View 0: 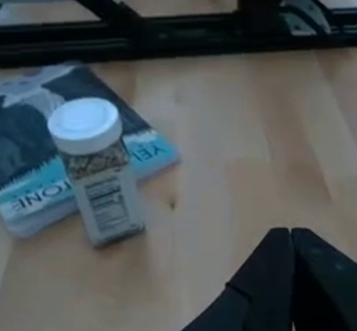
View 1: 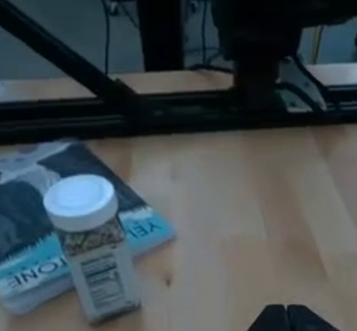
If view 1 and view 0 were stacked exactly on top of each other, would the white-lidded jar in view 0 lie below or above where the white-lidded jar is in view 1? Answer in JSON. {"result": "above"}
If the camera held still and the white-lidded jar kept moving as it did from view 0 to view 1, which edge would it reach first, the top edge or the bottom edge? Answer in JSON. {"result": "the bottom edge"}
